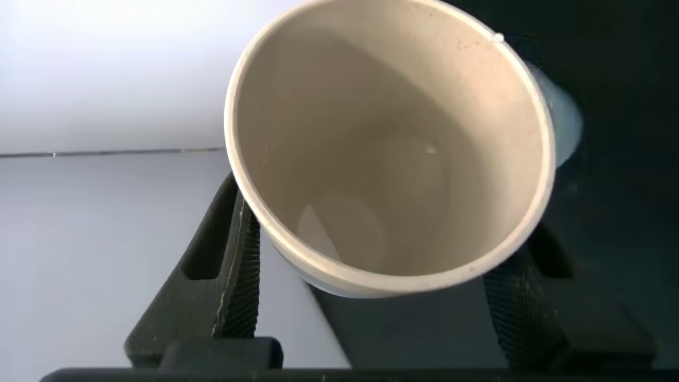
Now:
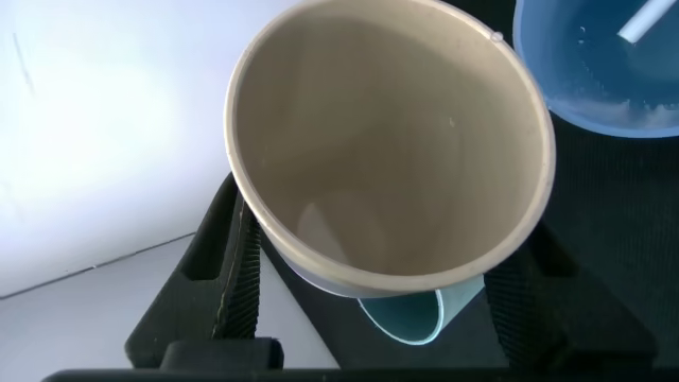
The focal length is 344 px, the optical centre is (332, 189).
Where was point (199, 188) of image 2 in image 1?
[200, 88]
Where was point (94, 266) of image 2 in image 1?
[54, 154]
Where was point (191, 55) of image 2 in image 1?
out of view
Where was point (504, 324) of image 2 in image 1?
on the gripper
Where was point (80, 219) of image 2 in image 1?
[57, 75]
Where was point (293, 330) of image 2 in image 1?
[274, 267]
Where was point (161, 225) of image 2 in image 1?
[145, 124]
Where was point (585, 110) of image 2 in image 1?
out of view
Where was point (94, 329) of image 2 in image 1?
[43, 220]
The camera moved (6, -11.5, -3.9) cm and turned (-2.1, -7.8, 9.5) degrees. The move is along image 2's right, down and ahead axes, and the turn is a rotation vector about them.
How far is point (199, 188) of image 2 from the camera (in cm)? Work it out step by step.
In image 1: (200, 88)
Lens distortion: small
Corrected for the turn = (200, 88) rotated by (2.1, 7.8, -9.5) degrees = (235, 98)
Shift in y = 98 - 188 = -90 px
Pixels from centre = 98 - 189 = -91 px
Depth = (focal length * move down - pixels from centre * move ahead) / shift = (344 * (-11.5) - (-91) * (-3.9)) / (-90) = (-3956 - 354.9) / (-90) = -4310.9 / (-90) = 47.9 cm
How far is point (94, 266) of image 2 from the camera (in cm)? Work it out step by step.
In image 1: (54, 154)
Lens distortion: small
Corrected for the turn = (54, 154) rotated by (2.1, 7.8, -9.5) degrees = (121, 184)
Shift in y = 184 - 266 = -82 px
Pixels from centre = 184 - 189 = -5 px
Depth = (focal length * move down - pixels from centre * move ahead) / shift = (344 * (-11.5) - (-5) * (-3.9)) / (-82) = (-3956 - 19.5) / (-82) = -3975.5 / (-82) = 48.5 cm
